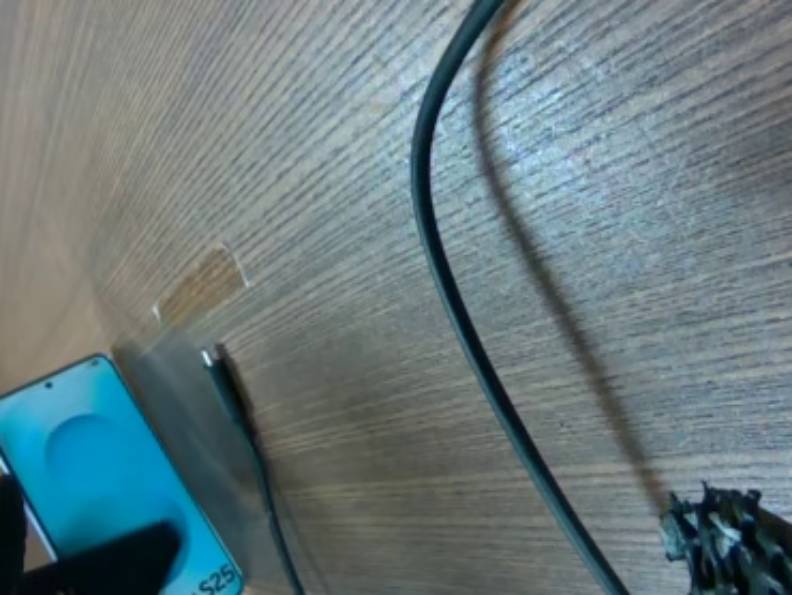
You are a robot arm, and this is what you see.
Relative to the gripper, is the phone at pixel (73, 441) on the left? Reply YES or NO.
YES
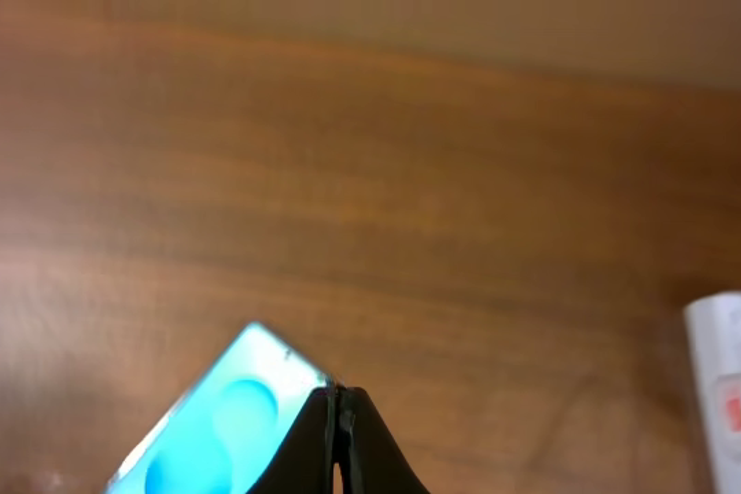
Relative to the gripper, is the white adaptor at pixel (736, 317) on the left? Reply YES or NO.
NO
